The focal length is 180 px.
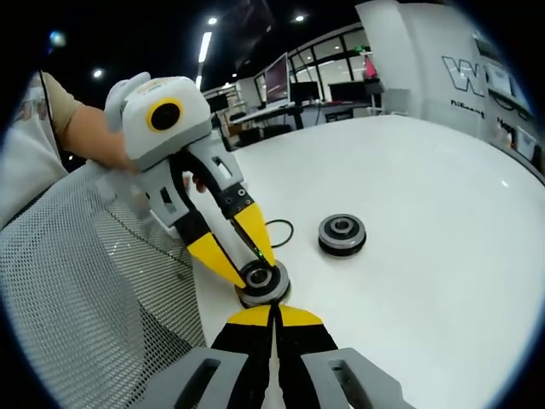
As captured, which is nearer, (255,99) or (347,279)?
(347,279)

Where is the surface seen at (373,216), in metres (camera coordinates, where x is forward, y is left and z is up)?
(0.177, -0.108, -0.001)

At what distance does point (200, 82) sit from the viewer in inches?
117.57

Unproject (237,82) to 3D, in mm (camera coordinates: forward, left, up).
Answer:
(3529, 942, 3330)

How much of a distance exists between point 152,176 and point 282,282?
0.408 feet

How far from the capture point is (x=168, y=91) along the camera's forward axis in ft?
0.253

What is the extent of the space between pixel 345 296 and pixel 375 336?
0.040 m

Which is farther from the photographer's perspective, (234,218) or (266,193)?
(266,193)

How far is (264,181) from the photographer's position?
30.7 cm

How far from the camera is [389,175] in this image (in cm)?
23.5

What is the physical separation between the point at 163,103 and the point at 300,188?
212 mm

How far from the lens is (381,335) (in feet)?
0.274

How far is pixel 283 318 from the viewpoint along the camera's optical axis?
85 mm

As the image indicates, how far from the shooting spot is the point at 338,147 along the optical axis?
14.94 inches

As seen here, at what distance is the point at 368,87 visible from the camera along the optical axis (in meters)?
1.465

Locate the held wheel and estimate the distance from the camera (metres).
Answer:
(263, 279), 0.126 metres

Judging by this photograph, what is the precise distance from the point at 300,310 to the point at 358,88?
9.041ft

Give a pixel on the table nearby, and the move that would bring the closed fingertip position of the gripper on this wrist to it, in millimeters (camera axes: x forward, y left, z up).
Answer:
[426, 221], offset (20, -162, 55)

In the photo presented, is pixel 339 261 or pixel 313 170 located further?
pixel 313 170
